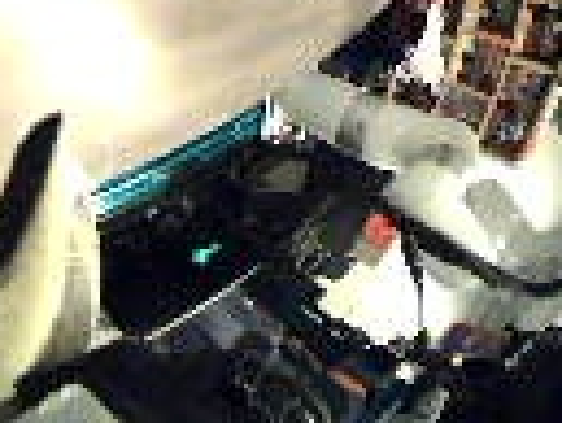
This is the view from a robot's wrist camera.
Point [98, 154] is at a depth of 23.3 cm.
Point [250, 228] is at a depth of 51.1 cm.
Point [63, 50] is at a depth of 15.0 cm.
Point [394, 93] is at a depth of 266.7 cm.
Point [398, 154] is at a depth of 49.0 cm.
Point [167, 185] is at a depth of 48.3 cm.
